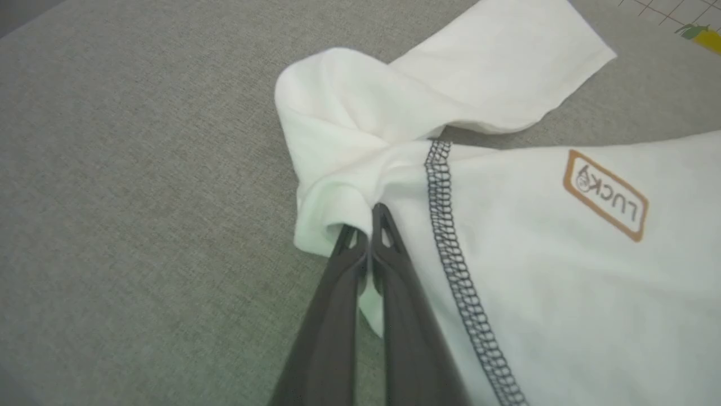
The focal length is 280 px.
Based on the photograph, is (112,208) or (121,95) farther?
(121,95)

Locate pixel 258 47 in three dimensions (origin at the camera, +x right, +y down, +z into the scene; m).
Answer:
(-0.061, -0.090, 0.169)

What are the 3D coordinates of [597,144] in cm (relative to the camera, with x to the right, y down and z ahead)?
(14.0, -2.8, 15.7)

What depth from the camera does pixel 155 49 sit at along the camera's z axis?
6.38 inches

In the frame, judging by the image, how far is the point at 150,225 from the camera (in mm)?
121

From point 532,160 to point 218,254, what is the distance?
0.156 m

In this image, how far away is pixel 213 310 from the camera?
0.112 m

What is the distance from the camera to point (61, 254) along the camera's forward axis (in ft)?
0.373

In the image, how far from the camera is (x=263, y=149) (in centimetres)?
14.1

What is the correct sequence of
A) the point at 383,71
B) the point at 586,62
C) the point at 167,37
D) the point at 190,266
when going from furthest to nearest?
the point at 586,62, the point at 167,37, the point at 383,71, the point at 190,266

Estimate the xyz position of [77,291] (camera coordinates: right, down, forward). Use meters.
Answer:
(-0.117, 0.041, 0.111)

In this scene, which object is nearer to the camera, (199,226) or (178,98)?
(199,226)

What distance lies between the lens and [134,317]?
109 mm

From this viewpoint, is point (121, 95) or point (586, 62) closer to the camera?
point (121, 95)

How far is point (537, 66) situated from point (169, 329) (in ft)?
0.821

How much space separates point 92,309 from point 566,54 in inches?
11.92

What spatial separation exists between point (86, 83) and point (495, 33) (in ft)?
0.830

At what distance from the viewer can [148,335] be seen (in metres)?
0.108

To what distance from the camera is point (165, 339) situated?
0.107m

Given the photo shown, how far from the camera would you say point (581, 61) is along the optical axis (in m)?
0.187

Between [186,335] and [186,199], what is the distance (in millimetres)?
58

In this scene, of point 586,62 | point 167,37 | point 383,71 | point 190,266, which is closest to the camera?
point 190,266

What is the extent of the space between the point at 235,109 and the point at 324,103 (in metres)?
0.051
